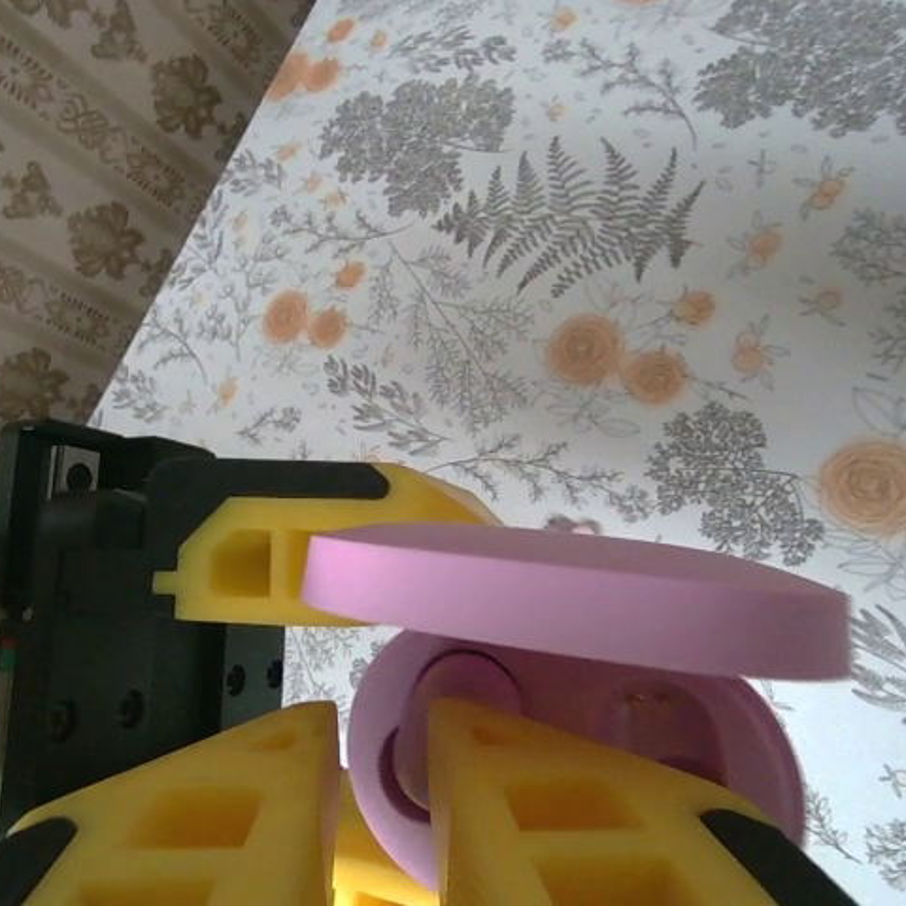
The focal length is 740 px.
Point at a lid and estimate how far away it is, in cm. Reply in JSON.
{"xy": [559, 593], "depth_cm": 6.6}
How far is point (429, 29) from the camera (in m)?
0.518
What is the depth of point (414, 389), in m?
0.442
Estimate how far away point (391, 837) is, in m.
0.103
